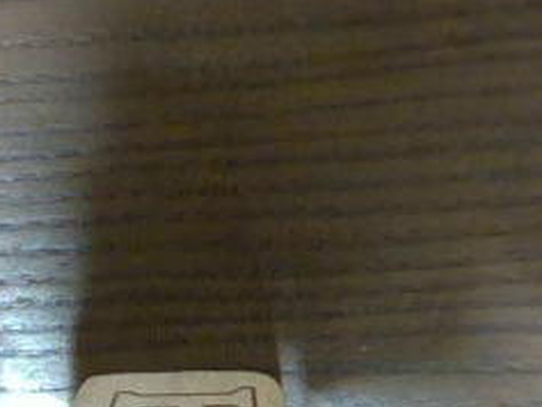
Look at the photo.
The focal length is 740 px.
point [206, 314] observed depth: 10.8 cm
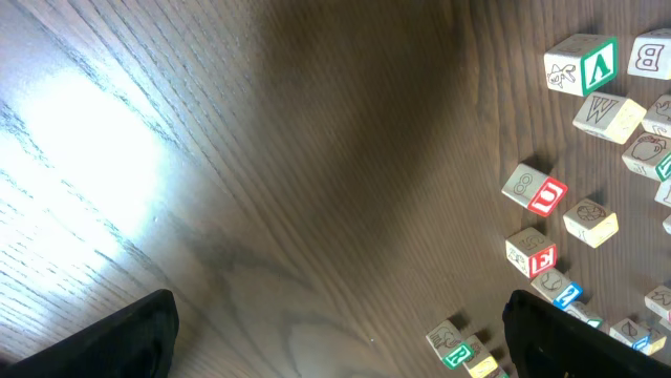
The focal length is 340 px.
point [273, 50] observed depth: 19.5 cm
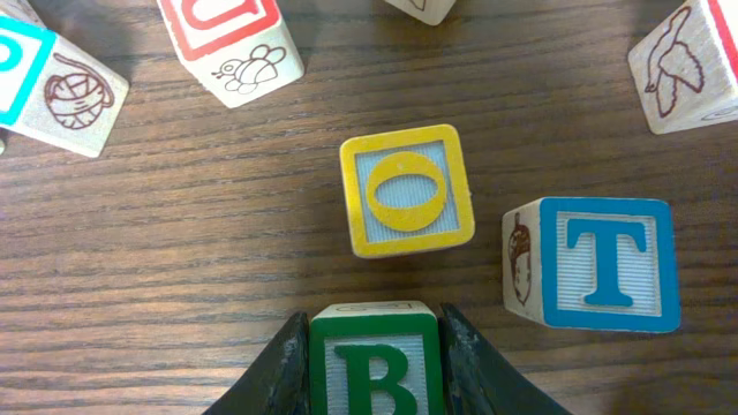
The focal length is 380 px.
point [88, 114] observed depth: 12.1 cm
